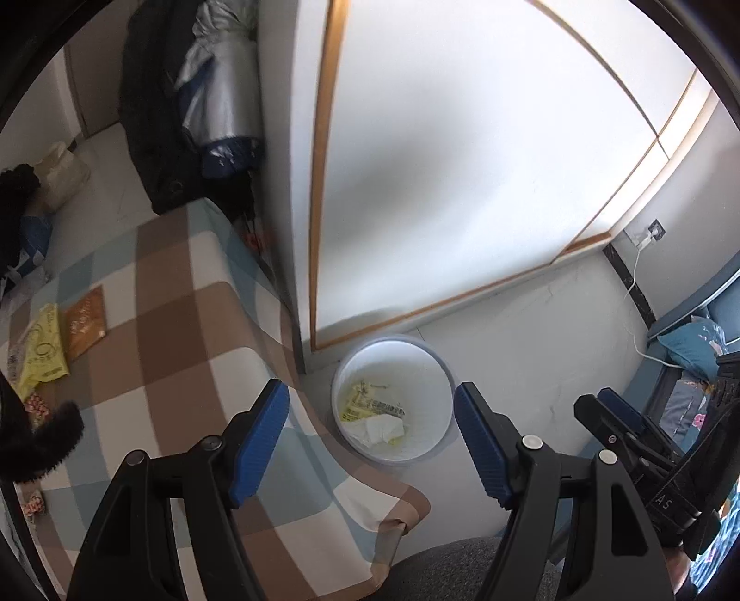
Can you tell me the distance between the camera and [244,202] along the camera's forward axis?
0.354 meters

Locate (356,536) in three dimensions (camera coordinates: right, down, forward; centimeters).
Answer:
(-0.9, 16.9, 17.0)

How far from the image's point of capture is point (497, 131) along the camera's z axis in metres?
0.209

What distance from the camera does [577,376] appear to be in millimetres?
737

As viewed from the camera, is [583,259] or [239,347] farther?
[583,259]

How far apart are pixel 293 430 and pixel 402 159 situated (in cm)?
22.9

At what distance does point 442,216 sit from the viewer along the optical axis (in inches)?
12.28

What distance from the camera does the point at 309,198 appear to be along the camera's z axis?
0.669 ft

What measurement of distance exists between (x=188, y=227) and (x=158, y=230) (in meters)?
0.037

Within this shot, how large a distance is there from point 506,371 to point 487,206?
522 millimetres

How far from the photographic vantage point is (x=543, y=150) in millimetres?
253

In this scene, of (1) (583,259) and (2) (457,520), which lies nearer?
(2) (457,520)

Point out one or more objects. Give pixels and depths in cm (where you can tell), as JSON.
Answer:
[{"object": "brown flat packet", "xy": [83, 321]}, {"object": "yellow printed wrapper", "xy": [370, 405], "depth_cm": 56.6}, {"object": "round white plastic waste bin", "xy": [439, 365], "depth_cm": 44.4}, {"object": "red-patterned wrapper", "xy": [37, 402]}, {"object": "yellow plastic bag", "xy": [39, 349]}]

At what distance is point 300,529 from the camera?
14.4 cm

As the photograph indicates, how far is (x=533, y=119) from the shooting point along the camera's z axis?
0.202 metres

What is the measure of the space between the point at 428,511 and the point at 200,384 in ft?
0.916

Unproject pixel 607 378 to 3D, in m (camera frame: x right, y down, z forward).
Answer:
(0.883, 0.234, 0.757)

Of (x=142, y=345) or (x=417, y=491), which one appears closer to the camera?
(x=142, y=345)
